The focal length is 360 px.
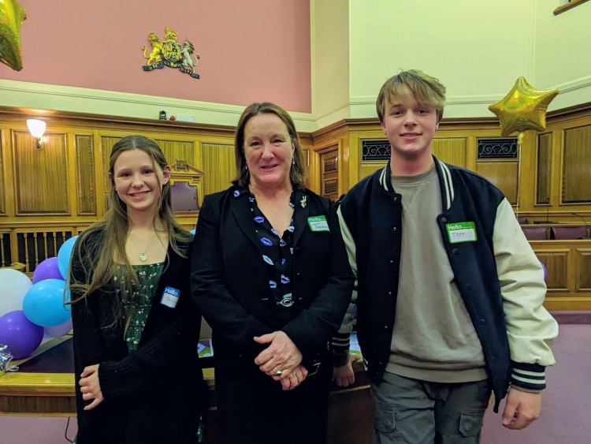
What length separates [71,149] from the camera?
19.8 ft

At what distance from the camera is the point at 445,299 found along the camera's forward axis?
1.06 metres

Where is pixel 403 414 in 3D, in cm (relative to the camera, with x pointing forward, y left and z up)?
(107, -32, -56)

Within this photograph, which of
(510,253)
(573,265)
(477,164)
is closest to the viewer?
(510,253)

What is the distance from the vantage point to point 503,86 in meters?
6.71

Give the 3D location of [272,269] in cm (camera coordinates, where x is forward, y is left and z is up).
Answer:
(107, 7, -14)

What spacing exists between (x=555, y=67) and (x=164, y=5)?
7111 mm

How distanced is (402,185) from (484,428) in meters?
1.92

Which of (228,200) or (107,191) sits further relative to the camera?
(107,191)

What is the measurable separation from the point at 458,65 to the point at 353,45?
77.8 inches

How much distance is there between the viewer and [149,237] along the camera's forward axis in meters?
1.26

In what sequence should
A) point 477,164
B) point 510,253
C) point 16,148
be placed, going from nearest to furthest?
point 510,253
point 16,148
point 477,164

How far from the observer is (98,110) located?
243 inches

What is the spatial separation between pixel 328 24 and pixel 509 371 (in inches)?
301

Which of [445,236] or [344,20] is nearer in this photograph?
[445,236]

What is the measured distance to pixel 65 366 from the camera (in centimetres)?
163

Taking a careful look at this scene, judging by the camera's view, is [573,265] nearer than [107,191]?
Yes

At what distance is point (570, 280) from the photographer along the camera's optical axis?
4.28 meters

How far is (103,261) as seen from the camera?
3.74 feet

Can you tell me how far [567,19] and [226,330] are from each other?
8.15m

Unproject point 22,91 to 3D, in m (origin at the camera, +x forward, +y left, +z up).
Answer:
(5.68, 4.26, 2.03)

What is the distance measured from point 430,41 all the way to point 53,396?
7.53 metres

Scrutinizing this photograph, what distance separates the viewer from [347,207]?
125 centimetres
